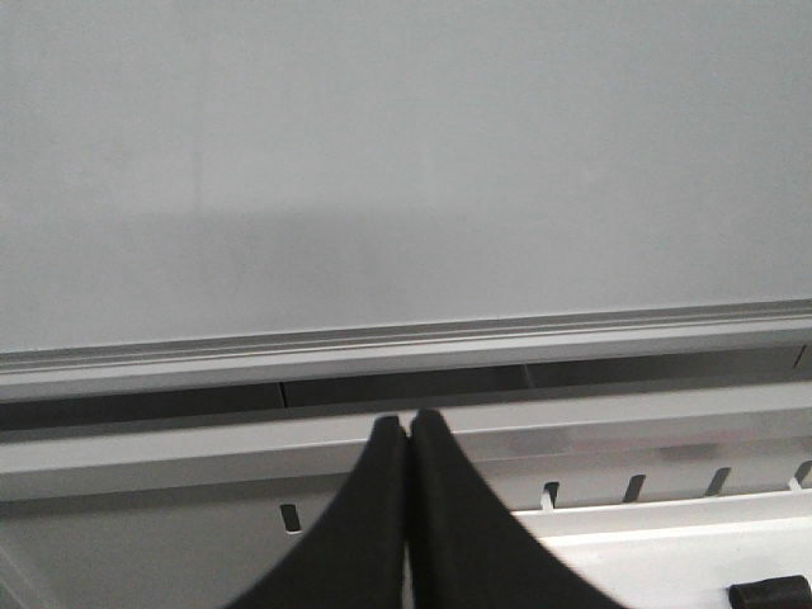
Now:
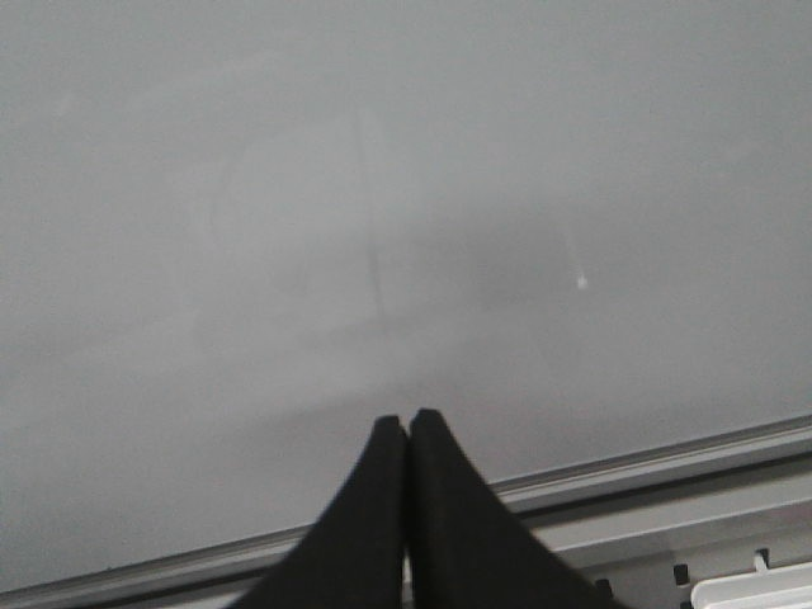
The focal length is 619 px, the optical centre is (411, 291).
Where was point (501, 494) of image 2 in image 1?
[290, 351]
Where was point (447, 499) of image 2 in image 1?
on the gripper
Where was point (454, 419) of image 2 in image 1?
[251, 242]
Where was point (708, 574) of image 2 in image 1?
hidden
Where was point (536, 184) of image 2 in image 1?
out of view
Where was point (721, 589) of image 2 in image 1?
hidden
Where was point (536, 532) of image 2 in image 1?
[323, 416]
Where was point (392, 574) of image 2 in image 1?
on the gripper
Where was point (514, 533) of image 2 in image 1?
on the gripper
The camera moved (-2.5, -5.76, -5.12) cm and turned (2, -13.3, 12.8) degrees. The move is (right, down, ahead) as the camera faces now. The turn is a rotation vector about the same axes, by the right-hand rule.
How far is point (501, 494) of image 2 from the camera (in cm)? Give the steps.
In image 1: (290, 351)
Lens distortion: small
Corrected for the turn = (290, 351) rotated by (-2, 13.3, -12.8) degrees = (452, 381)
Shift in y = 381 - 494 = -113 px
Pixels from centre = 381 - 291 = 90 px
Depth = (focal length * move down - pixels from centre * move ahead) / shift = (619 * (-5.76) - 90 * (-5.12)) / (-113) = (-3565.44 - (-460.8)) / (-113) = -3104.64 / (-113) = 27.5 cm
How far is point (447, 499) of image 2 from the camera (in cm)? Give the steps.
In image 1: it moves with the camera, so can't triangulate
Depth: about 8.3 cm
